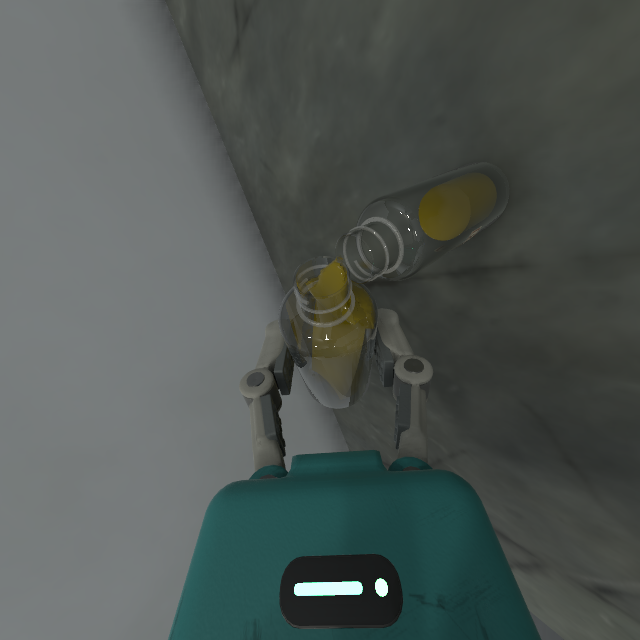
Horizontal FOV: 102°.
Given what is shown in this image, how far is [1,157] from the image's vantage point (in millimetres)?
207

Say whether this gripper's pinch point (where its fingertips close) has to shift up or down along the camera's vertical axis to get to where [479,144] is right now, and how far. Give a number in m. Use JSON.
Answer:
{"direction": "up", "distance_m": 0.087}

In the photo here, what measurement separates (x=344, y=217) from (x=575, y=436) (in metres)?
0.20

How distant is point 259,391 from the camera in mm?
91

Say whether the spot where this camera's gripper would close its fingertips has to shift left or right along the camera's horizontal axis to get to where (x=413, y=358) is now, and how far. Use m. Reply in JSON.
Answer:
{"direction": "right", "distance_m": 0.028}

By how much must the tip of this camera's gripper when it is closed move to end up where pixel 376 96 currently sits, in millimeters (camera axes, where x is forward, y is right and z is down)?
(19, 25, -129)

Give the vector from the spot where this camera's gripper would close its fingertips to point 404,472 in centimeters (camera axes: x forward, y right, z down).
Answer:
(-6.4, 1.2, 2.3)

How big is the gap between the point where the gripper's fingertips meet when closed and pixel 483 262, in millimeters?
92

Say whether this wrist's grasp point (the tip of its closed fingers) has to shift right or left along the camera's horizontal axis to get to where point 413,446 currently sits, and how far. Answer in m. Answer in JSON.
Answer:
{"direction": "right", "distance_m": 0.021}

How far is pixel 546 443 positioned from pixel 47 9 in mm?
494

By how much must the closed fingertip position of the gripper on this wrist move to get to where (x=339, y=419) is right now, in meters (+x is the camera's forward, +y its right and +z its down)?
(0.292, 0.025, 0.150)

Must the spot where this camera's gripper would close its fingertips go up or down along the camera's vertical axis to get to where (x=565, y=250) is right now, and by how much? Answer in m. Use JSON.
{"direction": "up", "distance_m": 0.039}

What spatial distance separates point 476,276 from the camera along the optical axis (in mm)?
143

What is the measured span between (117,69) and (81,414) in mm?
328

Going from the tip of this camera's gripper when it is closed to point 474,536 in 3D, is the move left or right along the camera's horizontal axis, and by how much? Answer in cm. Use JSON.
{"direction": "right", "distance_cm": 2.1}

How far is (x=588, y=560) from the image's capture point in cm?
17.6

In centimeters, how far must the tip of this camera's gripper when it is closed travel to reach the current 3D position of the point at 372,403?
21.2

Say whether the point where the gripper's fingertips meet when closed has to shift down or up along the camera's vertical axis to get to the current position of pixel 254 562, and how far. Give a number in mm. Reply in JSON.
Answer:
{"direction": "down", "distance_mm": 33}

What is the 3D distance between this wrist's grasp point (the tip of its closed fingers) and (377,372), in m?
0.16

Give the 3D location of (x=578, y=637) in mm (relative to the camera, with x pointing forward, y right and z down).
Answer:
(221, 221, 271)
